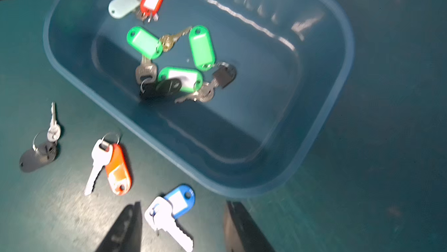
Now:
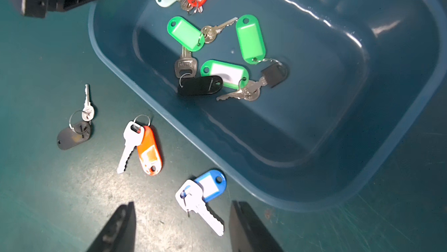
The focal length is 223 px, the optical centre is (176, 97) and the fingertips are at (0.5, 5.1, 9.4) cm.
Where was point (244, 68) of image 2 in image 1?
[198, 72]
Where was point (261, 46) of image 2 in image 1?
[211, 54]
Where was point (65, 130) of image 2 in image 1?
[29, 152]
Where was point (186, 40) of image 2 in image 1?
[145, 49]
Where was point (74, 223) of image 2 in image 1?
[38, 251]
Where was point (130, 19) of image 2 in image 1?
[90, 31]
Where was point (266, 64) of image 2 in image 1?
[216, 68]
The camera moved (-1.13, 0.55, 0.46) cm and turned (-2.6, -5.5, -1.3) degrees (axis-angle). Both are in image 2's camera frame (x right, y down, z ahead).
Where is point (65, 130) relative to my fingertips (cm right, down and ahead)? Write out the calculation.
In image 1: (29, 152)
Lens distortion: small
With the camera's turn undone = (29, 152) rotated by (2.6, 5.5, 1.3) degrees = (58, 136)
Disparity in x = 58 - 65 = -7 px, too small to triangulate
Depth: about 26.8 cm
Right of the camera: about -13.3 cm
Down from the camera: about 3.8 cm
Offset = (right, down, depth) - fingertips = (-13.3, 3.8, 26.8) - (0.5, 5.1, 9.4) = (-13.8, -1.3, 17.4) cm
Would closing now pinch that exact spot? no
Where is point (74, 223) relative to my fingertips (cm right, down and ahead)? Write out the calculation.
In image 1: (38, 251)
Lens distortion: small
With the camera's turn undone = (38, 251) rotated by (2.6, 5.5, 1.3) degrees = (66, 226)
Disparity in x = 66 - 74 = -8 px, too small to triangulate
Depth: about 24.7 cm
Right of the camera: about -11.3 cm
Down from the camera: about 13.1 cm
Offset = (right, down, depth) - fingertips = (-11.3, 13.1, 24.7) - (0.5, 5.1, 9.4) = (-11.8, 8.0, 15.3) cm
Would closing now pinch that exact spot? no
